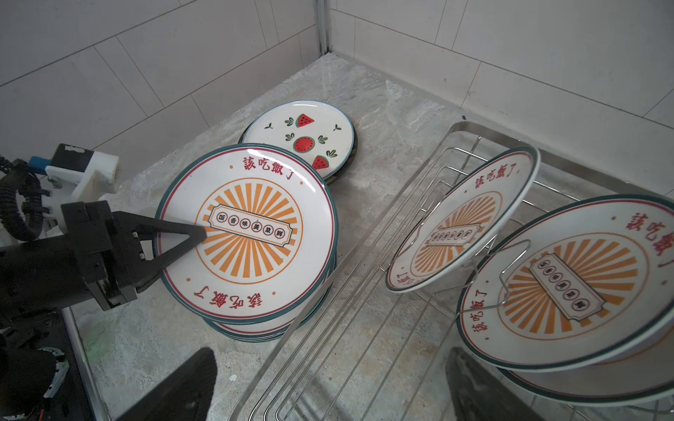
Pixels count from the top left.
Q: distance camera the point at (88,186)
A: ~225 millimetres
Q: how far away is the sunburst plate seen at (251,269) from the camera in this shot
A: ~271 millimetres
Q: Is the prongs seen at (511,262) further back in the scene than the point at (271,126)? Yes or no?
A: no
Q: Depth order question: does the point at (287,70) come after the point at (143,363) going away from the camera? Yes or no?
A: yes
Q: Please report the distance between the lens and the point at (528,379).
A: ~193 millimetres
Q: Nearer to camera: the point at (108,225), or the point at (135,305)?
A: the point at (108,225)
